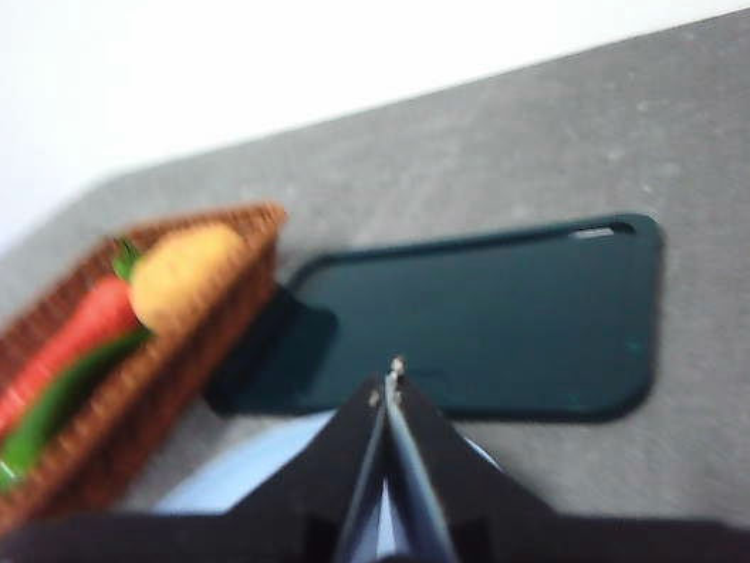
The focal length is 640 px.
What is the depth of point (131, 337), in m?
0.468
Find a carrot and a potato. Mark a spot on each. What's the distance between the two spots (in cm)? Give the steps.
Carrot: pixel (63, 346), depth ≈ 45.6 cm
Potato: pixel (183, 276), depth ≈ 43.8 cm
Offset across the image ≈ 10.4 cm
Depth offset = 45.6 − 43.8 = 1.8 cm
Distance = √(offset across the image² + depth offset²) = √(10.4² + 1.8²) = 10.6 cm
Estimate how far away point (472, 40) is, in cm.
71.7
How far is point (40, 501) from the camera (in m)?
0.300
